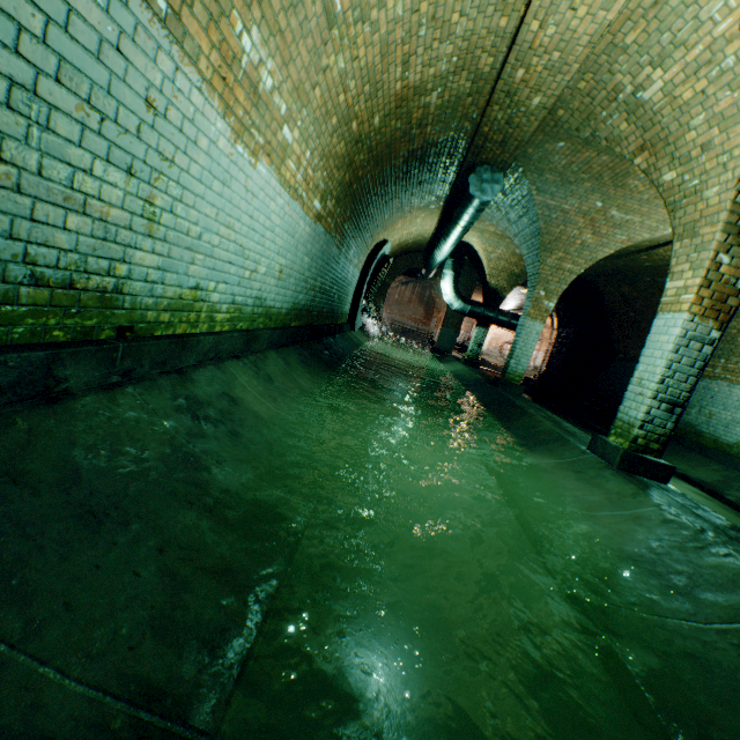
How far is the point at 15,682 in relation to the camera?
95cm

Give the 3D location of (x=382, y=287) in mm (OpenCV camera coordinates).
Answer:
(613, -4172, 18672)

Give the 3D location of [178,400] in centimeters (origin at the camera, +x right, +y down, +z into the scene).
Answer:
(-128, 21, 248)

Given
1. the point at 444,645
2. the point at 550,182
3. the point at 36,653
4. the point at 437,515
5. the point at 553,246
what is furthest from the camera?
the point at 553,246

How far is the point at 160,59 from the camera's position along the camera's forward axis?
1.90 m

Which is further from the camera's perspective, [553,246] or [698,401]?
[698,401]

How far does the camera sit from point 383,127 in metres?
5.59

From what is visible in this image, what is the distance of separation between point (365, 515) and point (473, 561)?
29.9 inches

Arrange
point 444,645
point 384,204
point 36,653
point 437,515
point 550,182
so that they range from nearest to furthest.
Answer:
point 36,653
point 444,645
point 437,515
point 550,182
point 384,204

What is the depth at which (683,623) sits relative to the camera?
2.13 m

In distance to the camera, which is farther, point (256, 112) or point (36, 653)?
point (256, 112)

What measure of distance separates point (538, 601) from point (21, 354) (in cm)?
296

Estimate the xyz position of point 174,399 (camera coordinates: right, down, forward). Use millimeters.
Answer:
(-1299, 195, 2453)

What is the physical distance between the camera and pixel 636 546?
113 inches

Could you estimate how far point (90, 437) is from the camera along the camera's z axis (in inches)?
69.1

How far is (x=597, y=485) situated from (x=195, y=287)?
4.32 metres

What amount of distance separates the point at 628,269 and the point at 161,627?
13.2m

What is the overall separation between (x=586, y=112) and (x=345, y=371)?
16.9 ft

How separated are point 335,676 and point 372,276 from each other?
37.9ft

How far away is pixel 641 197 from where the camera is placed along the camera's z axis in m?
6.85

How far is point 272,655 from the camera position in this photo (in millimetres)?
1400

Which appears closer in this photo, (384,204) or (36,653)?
(36,653)

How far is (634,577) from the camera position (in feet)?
8.23
